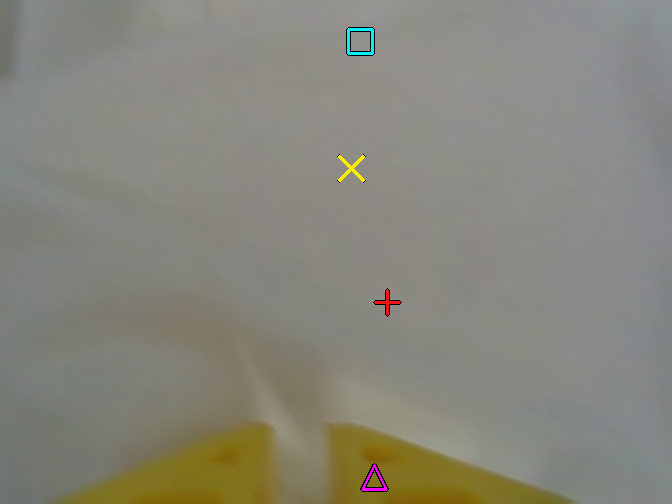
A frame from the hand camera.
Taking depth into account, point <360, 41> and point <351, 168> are 3.2 cm apart.
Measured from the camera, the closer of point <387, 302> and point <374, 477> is point <374, 477>.
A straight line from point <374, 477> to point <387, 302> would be 6.5 cm long.
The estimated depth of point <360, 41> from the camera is 14.2 cm.
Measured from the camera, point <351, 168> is 13.7 cm away.
